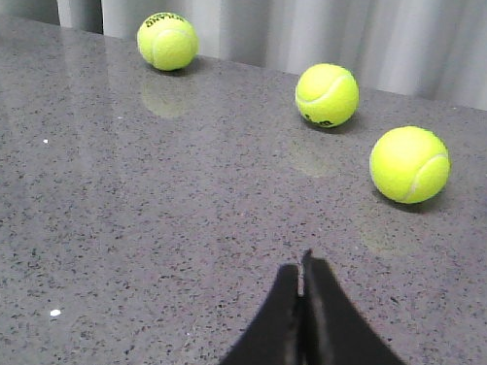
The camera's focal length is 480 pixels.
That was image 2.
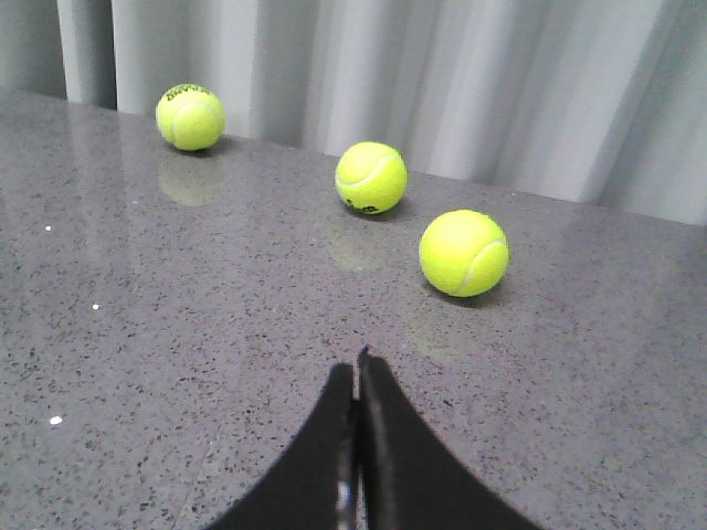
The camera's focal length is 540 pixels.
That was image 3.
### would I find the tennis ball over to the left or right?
right

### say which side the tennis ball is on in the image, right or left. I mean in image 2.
right

